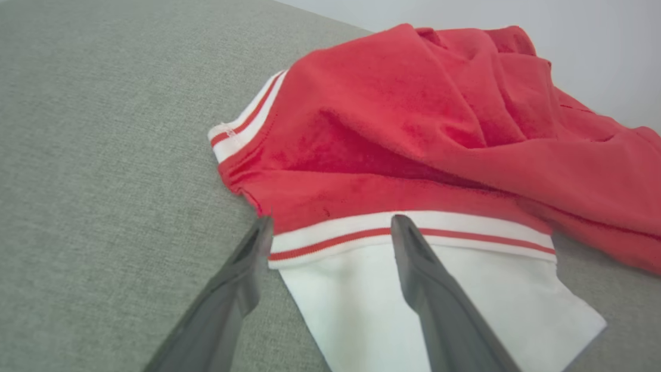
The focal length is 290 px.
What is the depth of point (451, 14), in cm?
51.0
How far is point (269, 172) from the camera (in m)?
0.153
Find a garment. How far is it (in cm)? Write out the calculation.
Position in the image: (416, 124)
Endpoints: (371, 35), (564, 366)
Apparent span = √((564 − 371)² + (366 − 35)²) = 383 px
Real span ≈ 20.9 cm
Distance = focal length × real span / apparent span = 290 × 20.9 / 383 = 15.8 cm
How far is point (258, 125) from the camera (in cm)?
15.9
